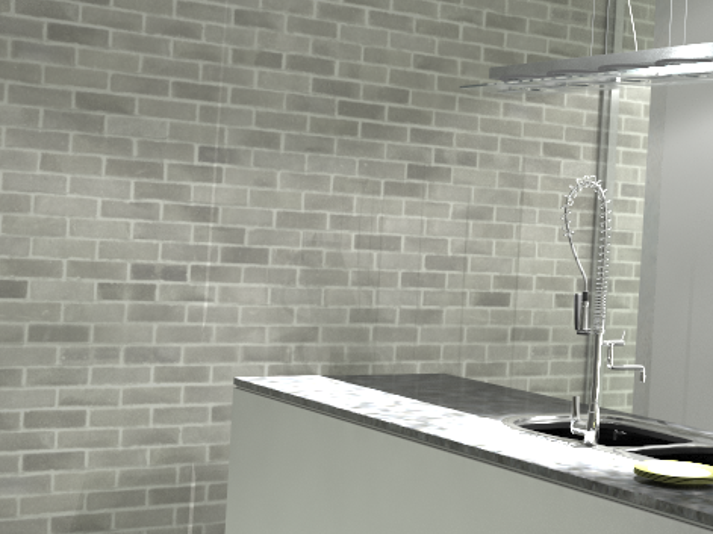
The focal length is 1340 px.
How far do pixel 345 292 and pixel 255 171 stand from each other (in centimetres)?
73

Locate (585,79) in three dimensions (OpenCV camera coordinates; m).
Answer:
(0.71, -0.58, 4.12)

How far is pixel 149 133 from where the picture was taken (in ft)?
19.0

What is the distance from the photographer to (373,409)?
4.16 metres

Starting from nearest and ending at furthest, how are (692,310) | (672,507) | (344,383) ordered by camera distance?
(672,507) < (344,383) < (692,310)

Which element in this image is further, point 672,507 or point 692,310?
point 692,310

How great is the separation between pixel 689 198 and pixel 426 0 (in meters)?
1.72

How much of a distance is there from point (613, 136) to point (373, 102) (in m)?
1.40

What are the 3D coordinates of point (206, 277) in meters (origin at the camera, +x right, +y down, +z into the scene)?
(-0.65, 0.04, 5.96)

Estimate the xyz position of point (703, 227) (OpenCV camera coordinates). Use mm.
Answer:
(1431, -162, 5446)

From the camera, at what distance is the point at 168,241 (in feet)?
19.2

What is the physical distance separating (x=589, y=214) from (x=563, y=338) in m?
0.67

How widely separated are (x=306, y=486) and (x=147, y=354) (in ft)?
5.58

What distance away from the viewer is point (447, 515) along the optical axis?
365cm

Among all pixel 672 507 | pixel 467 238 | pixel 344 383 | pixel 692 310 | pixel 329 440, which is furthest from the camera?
pixel 467 238

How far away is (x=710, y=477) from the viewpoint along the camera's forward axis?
3.05m

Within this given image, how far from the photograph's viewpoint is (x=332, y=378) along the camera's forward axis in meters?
4.92

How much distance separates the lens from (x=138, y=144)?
5.76 metres

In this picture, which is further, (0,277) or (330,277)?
(330,277)

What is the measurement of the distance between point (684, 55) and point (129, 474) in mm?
3157

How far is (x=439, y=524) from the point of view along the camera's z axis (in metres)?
3.67

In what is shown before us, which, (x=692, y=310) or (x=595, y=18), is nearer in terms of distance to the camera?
(x=692, y=310)

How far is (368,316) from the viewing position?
20.9 feet
